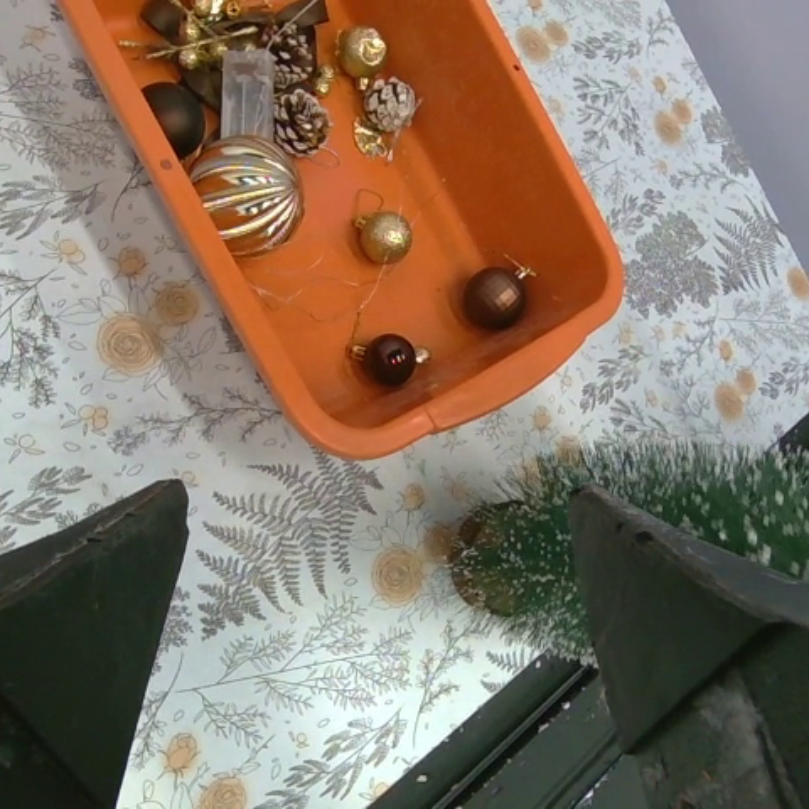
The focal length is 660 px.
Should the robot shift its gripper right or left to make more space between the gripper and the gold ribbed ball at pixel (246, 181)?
Right.
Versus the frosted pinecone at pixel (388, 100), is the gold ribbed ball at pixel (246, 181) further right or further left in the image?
Left.
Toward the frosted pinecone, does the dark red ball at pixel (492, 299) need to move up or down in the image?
Up.
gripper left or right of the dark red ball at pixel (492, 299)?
Left.
